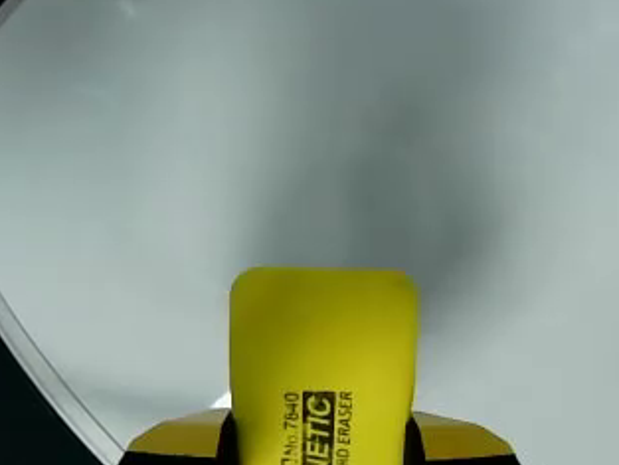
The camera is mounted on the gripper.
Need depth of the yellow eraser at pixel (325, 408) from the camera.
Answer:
Roughly 0.091 metres from the viewpoint.
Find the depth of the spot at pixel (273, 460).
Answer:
Close to 0.088 metres.
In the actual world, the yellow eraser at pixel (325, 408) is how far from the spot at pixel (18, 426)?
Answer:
That's roughly 0.197 metres.
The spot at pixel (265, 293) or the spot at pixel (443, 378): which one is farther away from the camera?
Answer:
The spot at pixel (443, 378), by depth.
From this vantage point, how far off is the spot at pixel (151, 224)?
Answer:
The camera is 0.172 metres from the spot at pixel (151, 224).
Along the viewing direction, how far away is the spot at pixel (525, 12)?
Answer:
Roughly 0.169 metres from the viewpoint.
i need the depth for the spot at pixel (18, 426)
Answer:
Maybe 0.172 metres.
